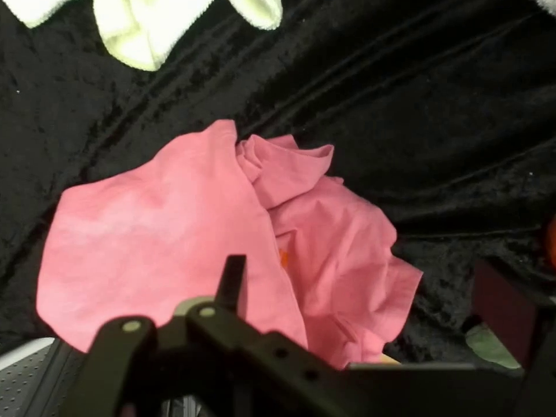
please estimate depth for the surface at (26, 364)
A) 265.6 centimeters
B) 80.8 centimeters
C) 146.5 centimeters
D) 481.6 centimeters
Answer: B) 80.8 centimeters
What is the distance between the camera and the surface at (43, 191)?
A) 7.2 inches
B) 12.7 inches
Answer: B) 12.7 inches
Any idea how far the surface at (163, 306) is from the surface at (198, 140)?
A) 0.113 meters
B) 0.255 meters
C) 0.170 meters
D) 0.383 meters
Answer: A) 0.113 meters
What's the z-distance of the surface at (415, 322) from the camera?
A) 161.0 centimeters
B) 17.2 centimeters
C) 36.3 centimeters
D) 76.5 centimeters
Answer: C) 36.3 centimeters
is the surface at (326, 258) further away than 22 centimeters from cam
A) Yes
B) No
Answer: A) Yes
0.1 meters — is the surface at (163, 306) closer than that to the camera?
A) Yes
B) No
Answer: B) No
